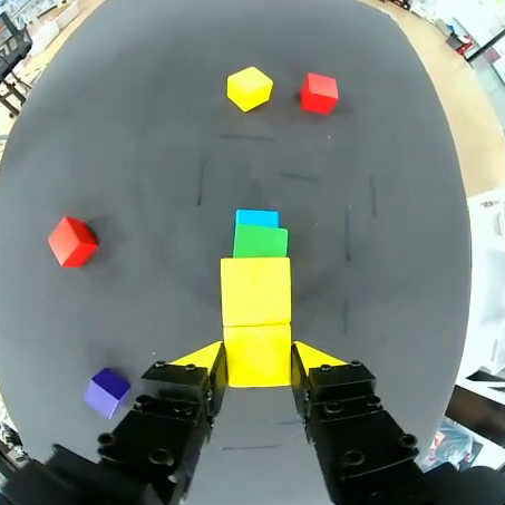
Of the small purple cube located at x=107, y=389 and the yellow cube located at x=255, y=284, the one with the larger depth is the small purple cube.
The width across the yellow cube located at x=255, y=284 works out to 2.9 cm.
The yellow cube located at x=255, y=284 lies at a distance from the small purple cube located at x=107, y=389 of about 16.3 cm.
